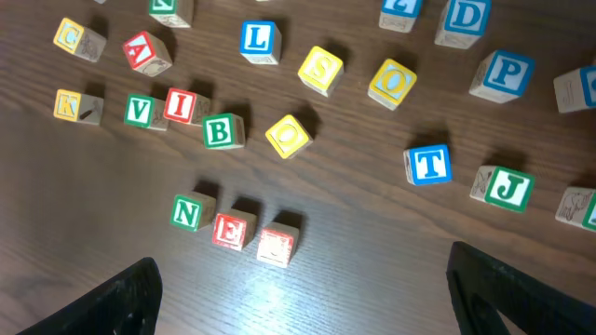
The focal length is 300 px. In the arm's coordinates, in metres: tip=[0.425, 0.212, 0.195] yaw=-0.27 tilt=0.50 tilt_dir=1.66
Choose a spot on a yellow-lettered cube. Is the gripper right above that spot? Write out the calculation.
Yellow-lettered cube: pixel (289, 138)
Spot straight below the gripper: (335, 210)
Offset right in the image ≈ -0.038 m
Offset up in the image ≈ 0.066 m
Image right, in the arm's axes = (cos(yaw), sin(yaw)) = (cos(-0.27), sin(-0.27)) = (0.964, -0.267)
Image up, in the arm's axes = (-sin(yaw), cos(yaw)) = (0.267, 0.964)
Move = offset right · image right + offset up · image up = -0.038 · (0.964, -0.267) + 0.066 · (0.267, 0.964) = (-0.019, 0.074) m
Target = tip + move = (0.425, 0.212) + (-0.019, 0.074) = (0.406, 0.286) m
Length of the move = √((-0.019)² + 0.074²) = 0.076 m
Lined up (within 0.02 m)? 0.076 ≥ 0.02, so no
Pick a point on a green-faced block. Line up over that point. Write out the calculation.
Green-faced block: pixel (512, 182)
Spot straight below the gripper: (335, 210)
Offset right in the image ≈ 0.140 m
Offset up in the image ≈ 0.029 m
Image right, in the arm's axes = (cos(yaw), sin(yaw)) = (cos(-0.27), sin(-0.27)) = (0.964, -0.267)
Image up, in the arm's axes = (-sin(yaw), cos(yaw)) = (0.267, 0.964)
Move = offset right · image right + offset up · image up = 0.140 · (0.964, -0.267) + 0.029 · (0.267, 0.964) = (0.143, -0.009) m
Target = tip + move = (0.425, 0.212) + (0.143, -0.009) = (0.568, 0.203) m
Length of the move = √(0.143² + (-0.009)²) = 0.143 m
Lined up before the move (within 0.02 m)? 0.143 ≥ 0.02, so no
